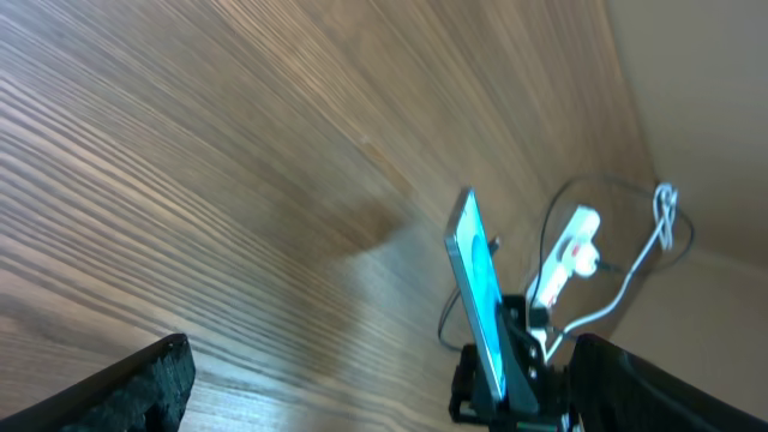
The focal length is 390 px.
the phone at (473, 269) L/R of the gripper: right
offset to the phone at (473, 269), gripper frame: right by 6.0 cm; down by 7.4 cm; forward by 14.8 cm
